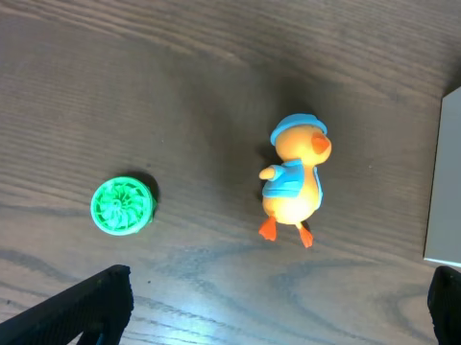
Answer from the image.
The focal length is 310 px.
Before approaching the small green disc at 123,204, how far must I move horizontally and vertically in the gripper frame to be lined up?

Left by 13.4 centimeters, down by 7.4 centimeters.

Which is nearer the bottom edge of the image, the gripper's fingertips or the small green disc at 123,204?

The gripper's fingertips.

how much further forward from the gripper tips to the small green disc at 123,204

16.3 centimeters.

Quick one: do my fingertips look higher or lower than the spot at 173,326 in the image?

Higher.

